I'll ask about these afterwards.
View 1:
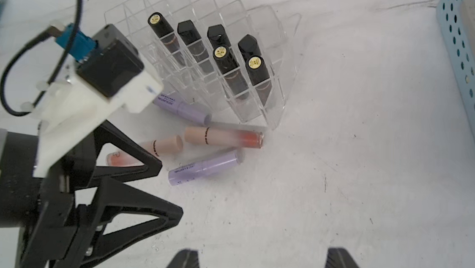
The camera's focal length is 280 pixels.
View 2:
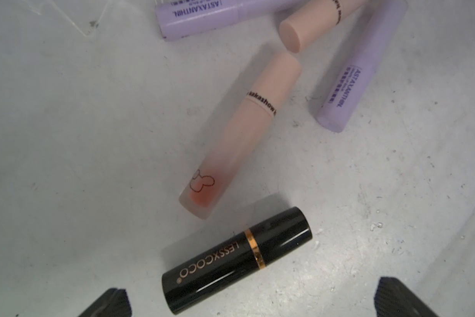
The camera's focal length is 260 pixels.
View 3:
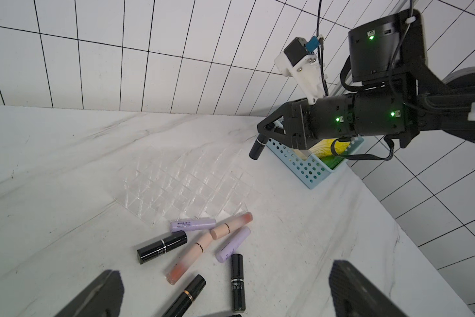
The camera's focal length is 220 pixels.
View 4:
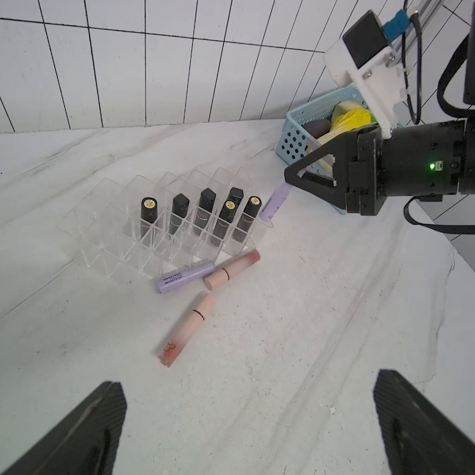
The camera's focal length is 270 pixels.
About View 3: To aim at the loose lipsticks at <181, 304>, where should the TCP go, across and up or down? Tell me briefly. 43 mm to the left and 215 mm down.
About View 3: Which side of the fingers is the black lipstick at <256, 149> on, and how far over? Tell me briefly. About 71 mm to the right, I think.
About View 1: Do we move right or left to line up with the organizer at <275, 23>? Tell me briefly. Hmm, right.
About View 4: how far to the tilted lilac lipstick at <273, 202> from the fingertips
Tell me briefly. It's 211 mm.
